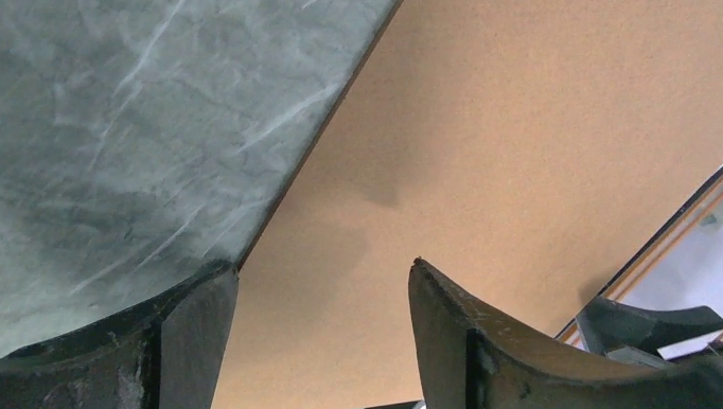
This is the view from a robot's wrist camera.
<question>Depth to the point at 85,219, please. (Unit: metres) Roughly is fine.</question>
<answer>0.10 metres</answer>
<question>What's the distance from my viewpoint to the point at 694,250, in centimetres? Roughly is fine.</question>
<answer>84 centimetres</answer>
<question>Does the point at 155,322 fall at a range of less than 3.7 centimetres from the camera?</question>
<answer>No</answer>
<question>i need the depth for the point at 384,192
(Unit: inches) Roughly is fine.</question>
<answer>6 inches</answer>
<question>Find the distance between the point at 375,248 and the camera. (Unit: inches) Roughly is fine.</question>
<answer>7 inches</answer>
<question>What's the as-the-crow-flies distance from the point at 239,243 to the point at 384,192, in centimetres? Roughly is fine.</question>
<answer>5 centimetres</answer>
